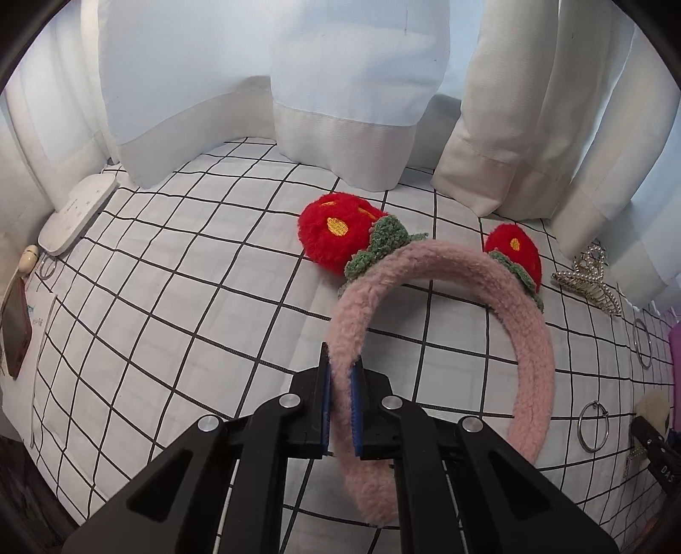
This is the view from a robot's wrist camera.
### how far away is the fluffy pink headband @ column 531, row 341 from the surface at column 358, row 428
Going straight from the surface at column 358, row 428 to the fluffy pink headband @ column 531, row 341 covers 13.8 centimeters.

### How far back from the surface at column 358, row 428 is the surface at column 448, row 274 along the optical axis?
The extra depth of the surface at column 448, row 274 over the surface at column 358, row 428 is 8.3 centimeters.

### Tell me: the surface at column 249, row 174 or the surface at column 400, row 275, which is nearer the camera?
Comparing the surface at column 249, row 174 and the surface at column 400, row 275, the smaller distance from the camera belongs to the surface at column 400, row 275.

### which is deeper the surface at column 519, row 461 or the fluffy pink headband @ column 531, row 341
Of the surface at column 519, row 461 and the fluffy pink headband @ column 531, row 341, the one farther from the camera is the fluffy pink headband @ column 531, row 341.

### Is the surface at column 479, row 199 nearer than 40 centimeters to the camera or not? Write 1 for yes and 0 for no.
1

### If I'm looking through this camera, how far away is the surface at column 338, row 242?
The camera is separated from the surface at column 338, row 242 by 14.4 centimeters.

